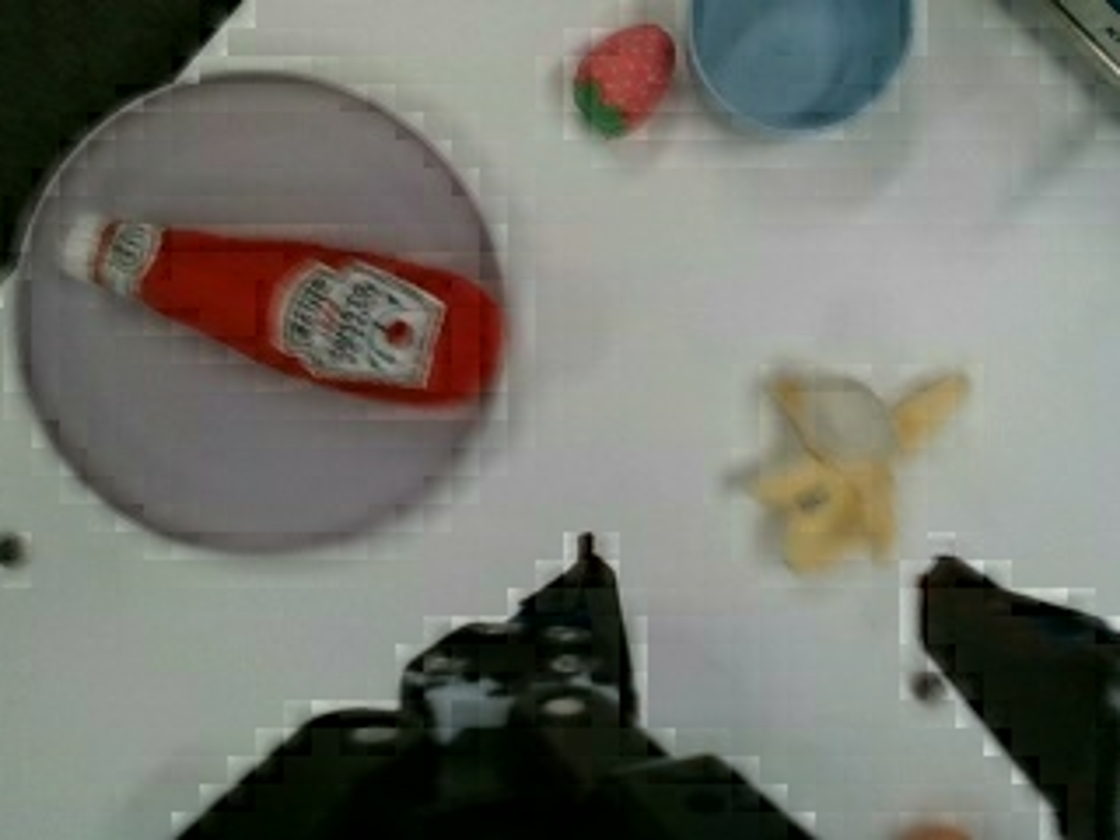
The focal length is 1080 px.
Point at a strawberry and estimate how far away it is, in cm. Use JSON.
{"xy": [621, 82], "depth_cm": 55.1}
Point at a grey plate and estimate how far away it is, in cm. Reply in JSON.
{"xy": [243, 474], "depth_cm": 56.2}
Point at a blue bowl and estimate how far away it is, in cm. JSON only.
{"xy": [803, 54], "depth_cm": 56.0}
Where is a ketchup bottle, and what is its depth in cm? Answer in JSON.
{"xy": [295, 320], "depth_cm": 53.0}
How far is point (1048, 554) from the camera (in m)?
0.563
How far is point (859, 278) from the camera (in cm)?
56.7
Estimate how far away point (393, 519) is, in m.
0.562
